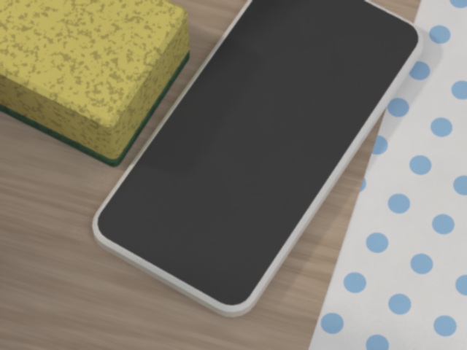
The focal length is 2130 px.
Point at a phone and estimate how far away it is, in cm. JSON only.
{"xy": [256, 146], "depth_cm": 84.2}
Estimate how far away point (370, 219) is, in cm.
83.7
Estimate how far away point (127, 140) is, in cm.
84.1
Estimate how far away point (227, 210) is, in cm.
82.9
